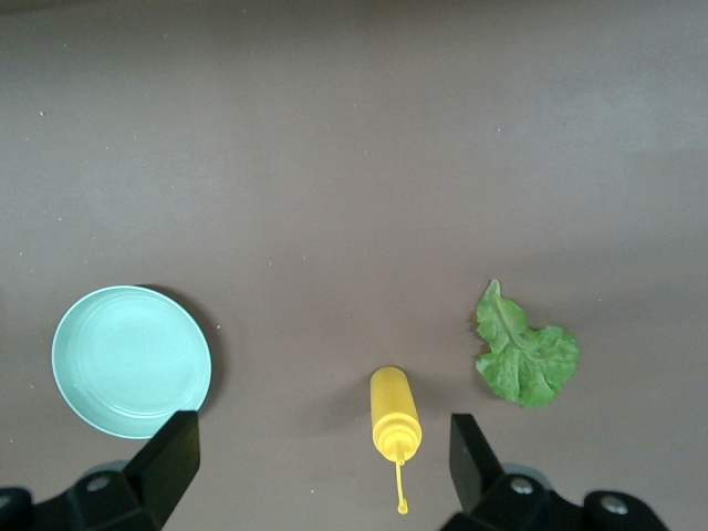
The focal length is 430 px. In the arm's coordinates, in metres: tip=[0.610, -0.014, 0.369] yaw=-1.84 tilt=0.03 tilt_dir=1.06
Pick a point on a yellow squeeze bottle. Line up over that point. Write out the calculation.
Yellow squeeze bottle: pixel (396, 431)
Going straight down, the gripper lands at: (353, 283)
Error right in the image: about 0.043 m
Error up in the image: about -0.122 m
Image right, in the arm's axes = (cos(yaw), sin(yaw)) = (cos(-1.84), sin(-1.84)) = (-0.266, -0.964)
Image up, in the arm's axes = (-sin(yaw), cos(yaw)) = (0.964, -0.266)
Move = error right * image right + error up * image up = 0.043 * (-0.266, -0.964) + (-0.122) * (0.964, -0.266) = (-0.129, -0.009) m
Target = tip + move = (0.610, -0.014) + (-0.129, -0.009) = (0.481, -0.023) m
Length of the move = sqrt((-0.129)^2 + (-0.009)^2) = 0.129 m
Lined up before the move (within 0.02 m)? 0.129 >= 0.02, so no
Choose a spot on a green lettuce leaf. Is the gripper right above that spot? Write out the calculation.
Green lettuce leaf: pixel (527, 365)
Going straight down, the gripper lands at: (353, 283)
Error right in the image: about 0.216 m
Error up in the image: about -0.105 m
Image right, in the arm's axes = (cos(yaw), sin(yaw)) = (cos(-1.84), sin(-1.84)) = (-0.266, -0.964)
Image up, in the arm's axes = (-sin(yaw), cos(yaw)) = (0.964, -0.266)
Move = error right * image right + error up * image up = 0.216 * (-0.266, -0.964) + (-0.105) * (0.964, -0.266) = (-0.159, -0.180) m
Target = tip + move = (0.610, -0.014) + (-0.159, -0.180) = (0.451, -0.194) m
Length of the move = sqrt((-0.159)^2 + (-0.180)^2) = 0.240 m
Lined up (within 0.02 m)? 0.240 >= 0.02, so no
